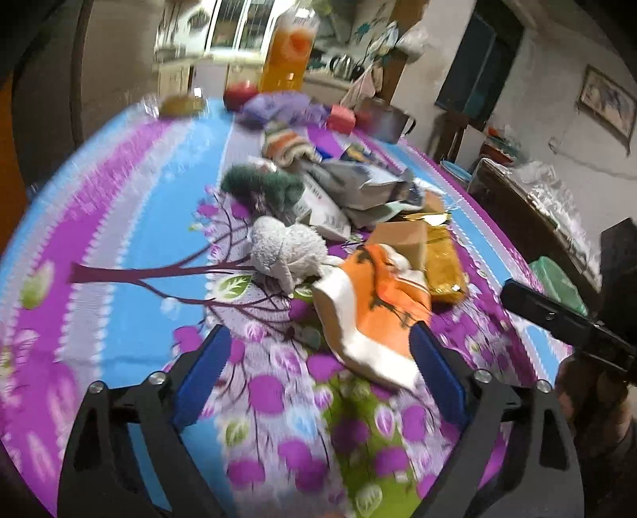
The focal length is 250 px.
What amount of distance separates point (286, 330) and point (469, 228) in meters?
0.335

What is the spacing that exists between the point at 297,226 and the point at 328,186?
0.317ft

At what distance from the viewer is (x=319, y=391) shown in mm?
124

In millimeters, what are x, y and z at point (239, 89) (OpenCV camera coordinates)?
(-161, -348, 376)

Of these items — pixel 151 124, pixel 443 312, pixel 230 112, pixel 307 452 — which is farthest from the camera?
pixel 230 112

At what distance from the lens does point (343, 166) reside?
0.220m

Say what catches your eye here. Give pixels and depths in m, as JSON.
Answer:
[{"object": "orange-and-white wrapper", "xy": [370, 315], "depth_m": 0.143}, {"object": "grey-white rag", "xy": [286, 247], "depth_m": 0.143}, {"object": "dark green tuft", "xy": [262, 183], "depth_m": 0.187}, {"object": "cloth", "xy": [131, 223], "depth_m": 0.162}]

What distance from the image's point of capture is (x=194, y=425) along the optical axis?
3.59 inches

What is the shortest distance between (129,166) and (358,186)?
0.273 metres

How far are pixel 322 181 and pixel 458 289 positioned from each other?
165 mm

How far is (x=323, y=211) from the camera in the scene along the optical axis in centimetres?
18.4

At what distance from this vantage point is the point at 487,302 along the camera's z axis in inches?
8.67

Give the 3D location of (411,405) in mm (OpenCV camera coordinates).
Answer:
(58, 90, 129)

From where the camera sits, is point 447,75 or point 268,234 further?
point 447,75

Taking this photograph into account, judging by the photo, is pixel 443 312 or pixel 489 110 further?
pixel 489 110

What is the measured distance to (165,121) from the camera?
0.328m

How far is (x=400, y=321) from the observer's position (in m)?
0.146

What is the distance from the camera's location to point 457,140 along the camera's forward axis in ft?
4.961
